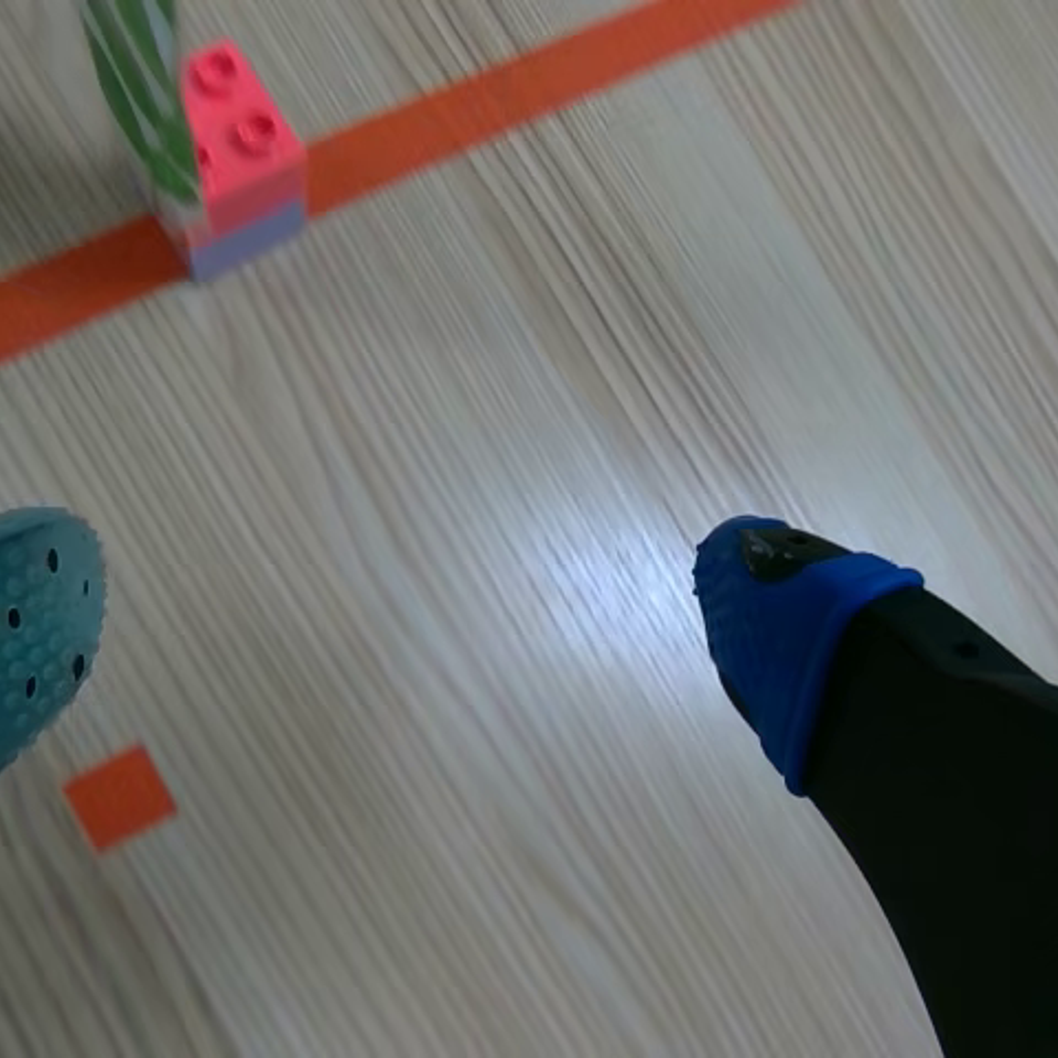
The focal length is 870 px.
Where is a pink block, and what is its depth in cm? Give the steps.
Pixel: (250, 153)
Edges: (243, 58), (246, 223)
Apparent span = √((246 − 243)² + (223 − 58)²) = 165 px
Actual span ≈ 3.7 cm
Distance from the camera = focal length × actual span / apparent span = 870 × 3.7 / 165 = 19.5 cm
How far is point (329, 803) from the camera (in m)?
0.215
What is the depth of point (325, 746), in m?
0.217
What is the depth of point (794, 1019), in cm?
23.0
